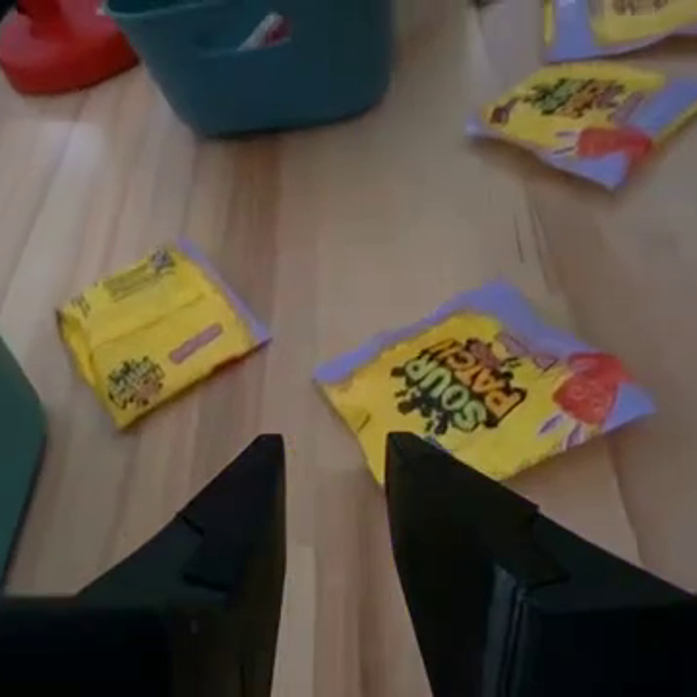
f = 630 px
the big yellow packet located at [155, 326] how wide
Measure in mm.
The width of the big yellow packet located at [155, 326] is 72 mm.

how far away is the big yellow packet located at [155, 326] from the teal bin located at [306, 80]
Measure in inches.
The big yellow packet located at [155, 326] lies at a distance from the teal bin located at [306, 80] of about 5.7 in.

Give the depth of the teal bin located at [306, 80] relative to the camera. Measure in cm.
In this image, the depth of the teal bin located at [306, 80] is roughly 30.5 cm.

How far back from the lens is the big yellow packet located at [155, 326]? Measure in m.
The z-distance from the camera to the big yellow packet located at [155, 326] is 0.265 m.

